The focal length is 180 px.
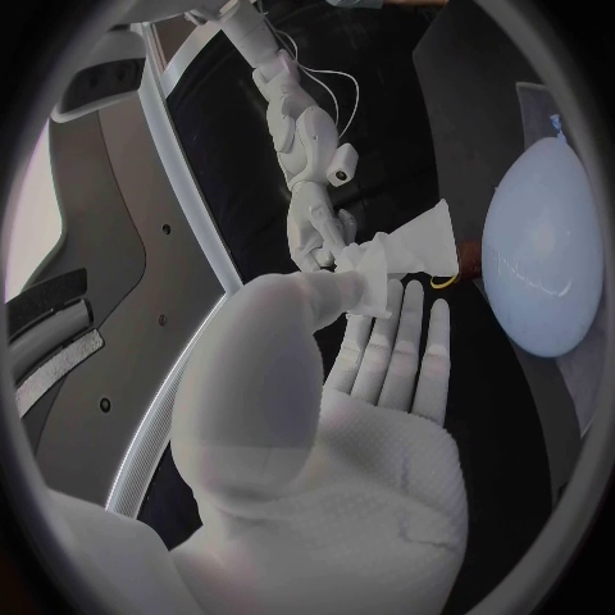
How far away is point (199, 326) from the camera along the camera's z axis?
1165 mm

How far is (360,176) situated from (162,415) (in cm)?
181.9

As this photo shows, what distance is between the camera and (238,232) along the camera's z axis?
133.8cm

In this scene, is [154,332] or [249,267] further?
[249,267]

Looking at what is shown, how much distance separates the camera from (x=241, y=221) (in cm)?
127.2

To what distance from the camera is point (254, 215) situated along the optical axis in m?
1.223

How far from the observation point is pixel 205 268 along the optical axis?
125.1 cm

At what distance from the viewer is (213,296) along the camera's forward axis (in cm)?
130.0

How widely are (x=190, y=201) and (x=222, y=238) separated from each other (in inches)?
15.41

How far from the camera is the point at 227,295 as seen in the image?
4.607ft

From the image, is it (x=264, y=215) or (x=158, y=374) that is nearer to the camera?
(x=158, y=374)

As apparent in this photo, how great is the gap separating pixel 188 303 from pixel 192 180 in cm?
83.2

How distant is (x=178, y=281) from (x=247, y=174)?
0.787 m

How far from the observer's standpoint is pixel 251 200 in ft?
3.789

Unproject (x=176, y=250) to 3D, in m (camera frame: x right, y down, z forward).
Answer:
(-0.976, -0.340, 1.028)

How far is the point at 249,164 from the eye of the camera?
101.4cm

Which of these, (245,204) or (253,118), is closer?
(253,118)

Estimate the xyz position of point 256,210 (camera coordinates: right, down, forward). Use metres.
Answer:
(-0.394, -0.586, 1.193)

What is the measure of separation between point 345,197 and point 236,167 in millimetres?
807

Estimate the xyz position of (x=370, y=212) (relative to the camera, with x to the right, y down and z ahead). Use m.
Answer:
(0.434, -0.545, 1.115)

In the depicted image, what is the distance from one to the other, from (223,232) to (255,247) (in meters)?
0.347
